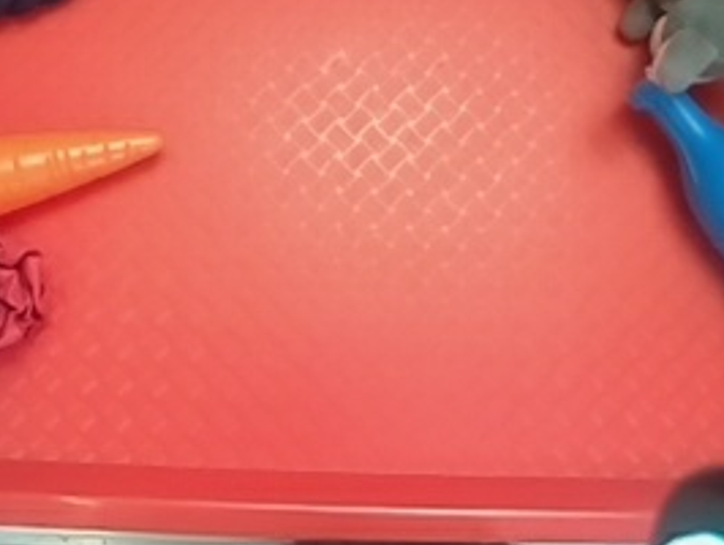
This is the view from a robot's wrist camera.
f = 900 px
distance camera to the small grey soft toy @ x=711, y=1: 281 millimeters
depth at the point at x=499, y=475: 294 millimeters
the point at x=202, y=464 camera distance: 286 millimeters
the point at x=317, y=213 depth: 296 millimeters
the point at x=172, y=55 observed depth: 297 millimeters
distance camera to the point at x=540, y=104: 305 millimeters
